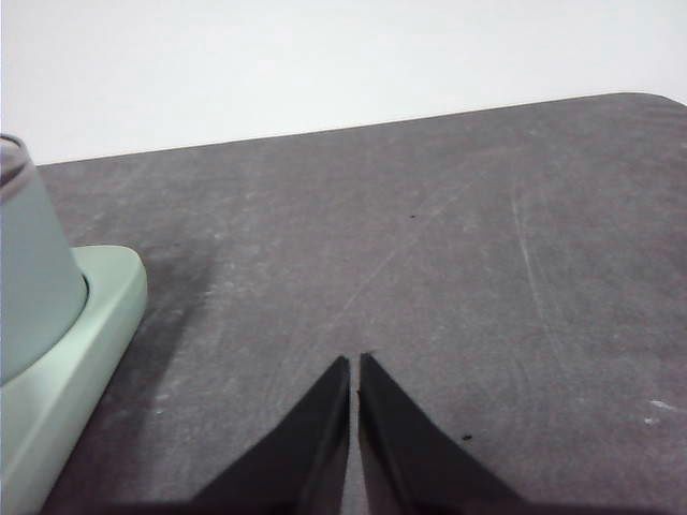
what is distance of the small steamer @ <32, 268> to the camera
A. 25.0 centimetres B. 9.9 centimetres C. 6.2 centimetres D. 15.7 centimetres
A
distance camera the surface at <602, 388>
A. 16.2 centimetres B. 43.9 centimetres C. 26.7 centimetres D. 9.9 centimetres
C
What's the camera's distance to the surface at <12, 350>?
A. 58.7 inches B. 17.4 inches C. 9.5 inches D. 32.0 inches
C
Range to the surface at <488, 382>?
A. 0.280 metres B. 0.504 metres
A
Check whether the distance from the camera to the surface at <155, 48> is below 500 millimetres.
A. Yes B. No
B
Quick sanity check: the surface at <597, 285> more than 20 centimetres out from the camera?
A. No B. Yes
B
